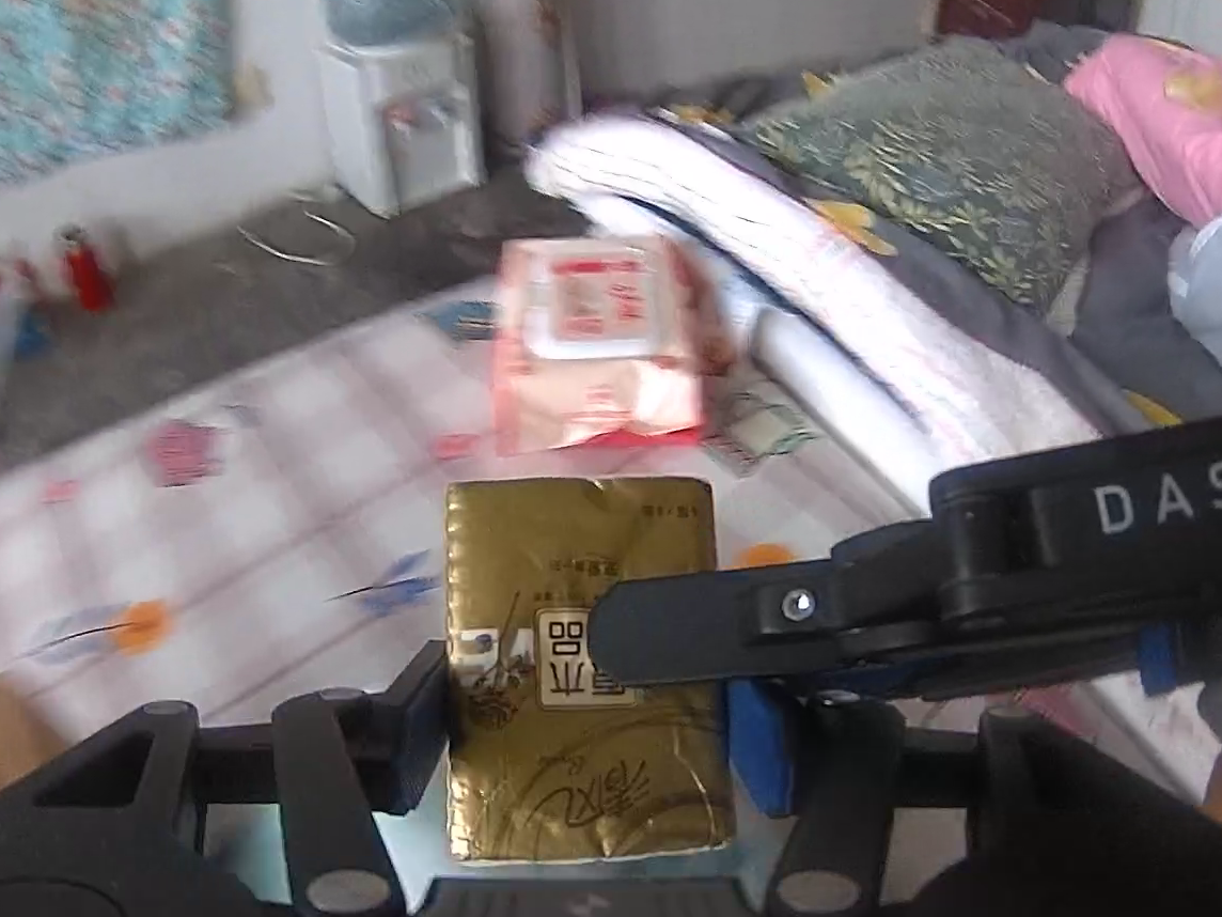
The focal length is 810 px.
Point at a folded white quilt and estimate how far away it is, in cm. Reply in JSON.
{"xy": [793, 248], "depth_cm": 46.9}
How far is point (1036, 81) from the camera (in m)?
0.68
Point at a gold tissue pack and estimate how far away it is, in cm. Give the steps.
Pixel: (584, 665)
Endpoints: (585, 479), (591, 858)
Span in the image = sqrt((591 - 585)^2 + (858 - 479)^2) = 379 px
True span ≈ 6.7 cm
Distance from the camera = focal length * true span / span in the image = 810 * 6.7 / 379 = 14.3 cm
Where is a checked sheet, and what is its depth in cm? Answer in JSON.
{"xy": [237, 515], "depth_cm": 44.7}
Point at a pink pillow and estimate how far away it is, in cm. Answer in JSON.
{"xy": [1209, 109], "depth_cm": 50.6}
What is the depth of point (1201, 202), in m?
0.51
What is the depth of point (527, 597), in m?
0.14
